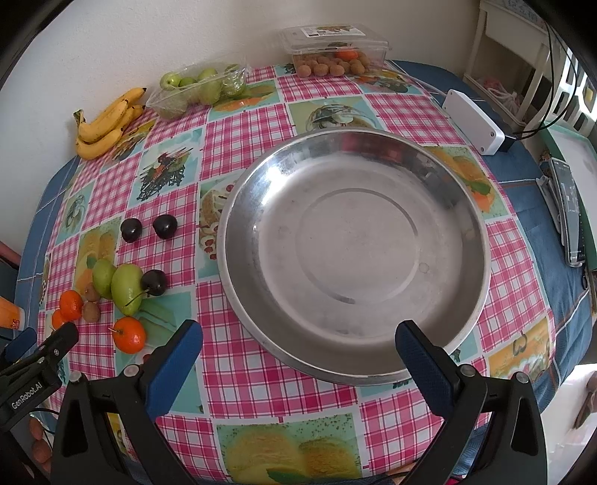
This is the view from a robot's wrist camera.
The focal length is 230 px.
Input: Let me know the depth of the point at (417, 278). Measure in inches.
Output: Approx. 6.9 in.
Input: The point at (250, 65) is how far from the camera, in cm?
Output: Approx. 34.8 cm.
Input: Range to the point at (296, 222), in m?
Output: Approx. 0.207 m.
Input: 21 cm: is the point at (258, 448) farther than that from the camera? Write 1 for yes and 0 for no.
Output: 0
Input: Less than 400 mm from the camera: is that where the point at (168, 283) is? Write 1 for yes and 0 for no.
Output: 1
